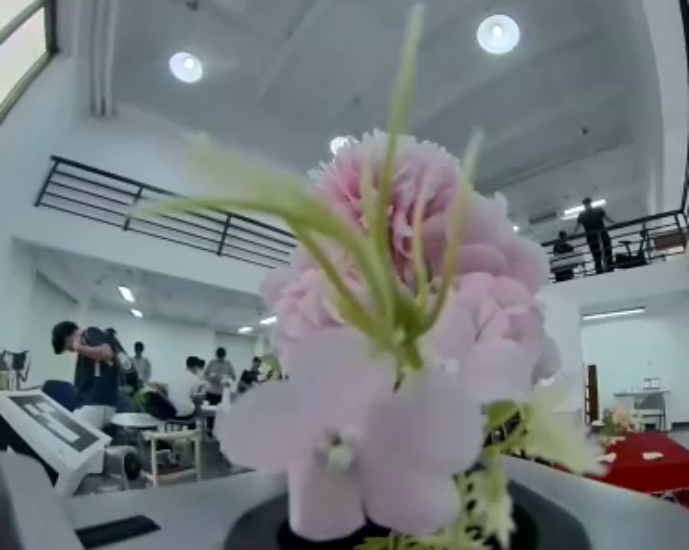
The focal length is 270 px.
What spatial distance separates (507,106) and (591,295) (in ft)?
12.244

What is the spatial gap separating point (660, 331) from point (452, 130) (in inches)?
217.17

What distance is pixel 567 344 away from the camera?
2392mm

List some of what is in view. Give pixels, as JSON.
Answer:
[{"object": "blooms", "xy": [392, 322]}]

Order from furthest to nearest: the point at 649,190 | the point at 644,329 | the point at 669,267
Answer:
the point at 649,190 > the point at 644,329 > the point at 669,267

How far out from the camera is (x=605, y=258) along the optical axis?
3.263m

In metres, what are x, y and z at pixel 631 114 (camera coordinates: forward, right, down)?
(3.081, 5.089, -3.367)

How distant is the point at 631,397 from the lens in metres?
2.631

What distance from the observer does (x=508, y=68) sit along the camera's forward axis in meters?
3.456

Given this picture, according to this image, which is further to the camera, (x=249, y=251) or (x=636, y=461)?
(x=249, y=251)

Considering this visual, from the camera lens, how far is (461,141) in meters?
5.140

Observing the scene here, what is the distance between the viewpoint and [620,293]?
9.394 ft

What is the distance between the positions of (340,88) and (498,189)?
433.7 centimetres

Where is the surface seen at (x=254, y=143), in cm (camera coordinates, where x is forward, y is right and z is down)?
(566.9, -193.4, -272.4)

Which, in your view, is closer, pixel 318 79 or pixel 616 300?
pixel 616 300

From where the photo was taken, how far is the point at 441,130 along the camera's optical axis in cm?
500.9

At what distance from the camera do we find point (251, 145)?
5729mm

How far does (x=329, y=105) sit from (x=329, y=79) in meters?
0.498
